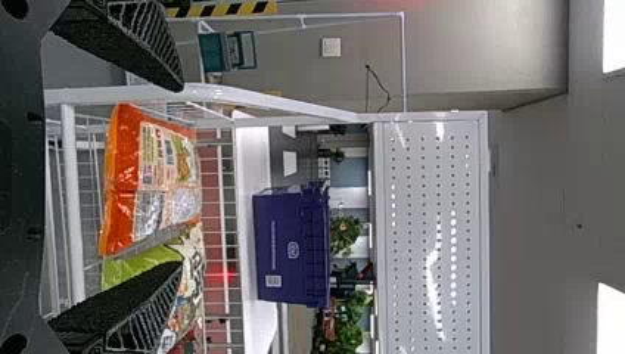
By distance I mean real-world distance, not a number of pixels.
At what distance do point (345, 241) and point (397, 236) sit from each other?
9.027 metres

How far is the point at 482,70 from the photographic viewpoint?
6.876 ft

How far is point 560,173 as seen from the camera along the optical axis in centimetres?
214.3

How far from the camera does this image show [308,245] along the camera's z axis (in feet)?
4.640

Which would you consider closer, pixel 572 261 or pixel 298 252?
pixel 298 252

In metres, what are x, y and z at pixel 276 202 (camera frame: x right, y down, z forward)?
(-0.162, 0.121, 1.429)

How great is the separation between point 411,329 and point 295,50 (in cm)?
200.7

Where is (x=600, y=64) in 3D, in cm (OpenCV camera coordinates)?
(164.1, -63.6, 180.3)

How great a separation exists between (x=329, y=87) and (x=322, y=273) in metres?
1.321

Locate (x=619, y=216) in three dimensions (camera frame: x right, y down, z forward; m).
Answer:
(1.653, 0.217, 1.703)

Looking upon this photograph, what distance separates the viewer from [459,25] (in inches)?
82.66

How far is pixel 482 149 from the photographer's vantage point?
21.73 inches

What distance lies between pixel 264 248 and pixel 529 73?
6.601 ft

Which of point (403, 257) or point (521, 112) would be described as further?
point (521, 112)

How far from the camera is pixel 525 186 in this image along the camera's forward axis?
8.443ft

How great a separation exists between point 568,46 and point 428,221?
2261 millimetres

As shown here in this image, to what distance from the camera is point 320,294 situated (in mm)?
1409

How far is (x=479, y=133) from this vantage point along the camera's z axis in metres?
0.549

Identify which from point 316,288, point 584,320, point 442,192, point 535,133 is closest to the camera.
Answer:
point 442,192

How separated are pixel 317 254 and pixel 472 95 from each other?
1612 millimetres

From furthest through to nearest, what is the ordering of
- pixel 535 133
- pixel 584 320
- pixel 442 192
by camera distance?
pixel 535 133 > pixel 584 320 > pixel 442 192

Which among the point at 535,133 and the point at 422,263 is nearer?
the point at 422,263

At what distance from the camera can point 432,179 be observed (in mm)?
560
